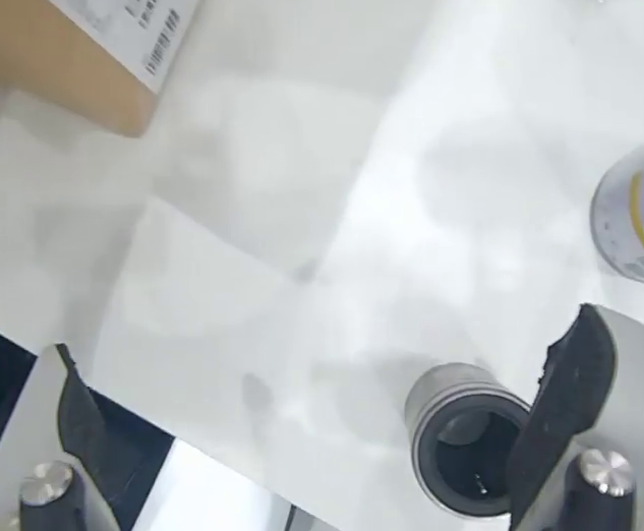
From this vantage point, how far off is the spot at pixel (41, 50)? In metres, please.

I'd estimate 0.191 metres.

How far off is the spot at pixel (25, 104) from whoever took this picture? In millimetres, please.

I'd estimate 290 millimetres.

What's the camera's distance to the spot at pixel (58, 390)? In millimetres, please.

Maybe 97 millimetres.

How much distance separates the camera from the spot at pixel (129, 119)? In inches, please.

10.2 inches from the camera.

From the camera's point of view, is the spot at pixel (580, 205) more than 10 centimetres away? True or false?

true

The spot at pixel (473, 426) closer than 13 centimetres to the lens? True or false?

false

